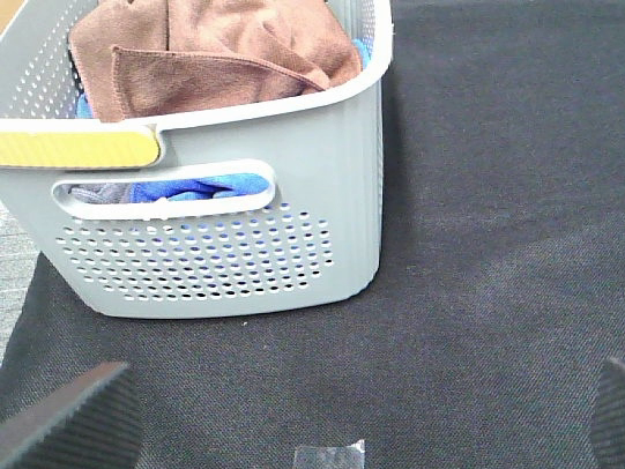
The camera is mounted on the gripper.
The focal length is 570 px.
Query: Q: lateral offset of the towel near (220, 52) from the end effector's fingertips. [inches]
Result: Left 4.6 inches
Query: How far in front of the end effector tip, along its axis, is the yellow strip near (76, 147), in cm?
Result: 18.3 centimeters
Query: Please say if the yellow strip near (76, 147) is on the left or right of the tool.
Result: Left
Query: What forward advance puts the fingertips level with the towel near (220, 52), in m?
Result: 0.404 meters
